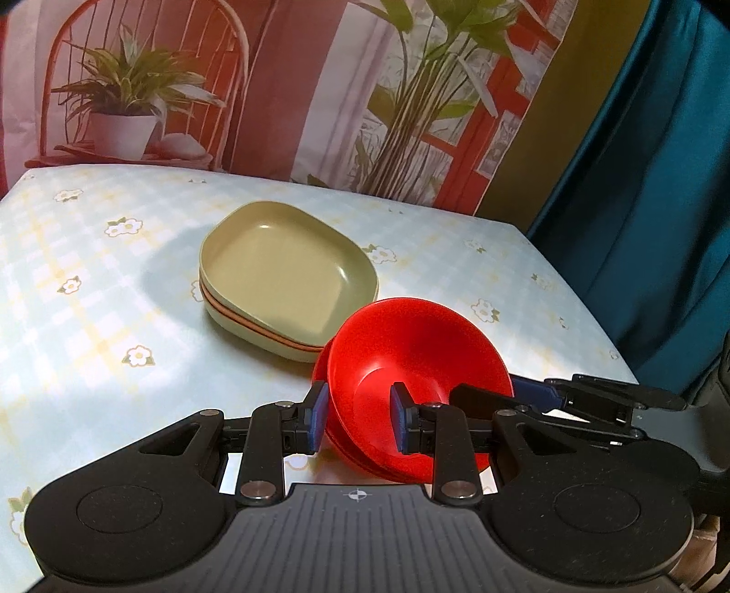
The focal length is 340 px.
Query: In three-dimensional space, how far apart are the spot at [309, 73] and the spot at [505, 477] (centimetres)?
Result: 57 cm
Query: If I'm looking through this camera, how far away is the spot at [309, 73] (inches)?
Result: 18 in
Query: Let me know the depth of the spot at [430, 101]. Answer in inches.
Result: 20 in
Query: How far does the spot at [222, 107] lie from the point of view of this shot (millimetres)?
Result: 456 mm
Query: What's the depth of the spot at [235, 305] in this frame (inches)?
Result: 9 in
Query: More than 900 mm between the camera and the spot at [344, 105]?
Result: no
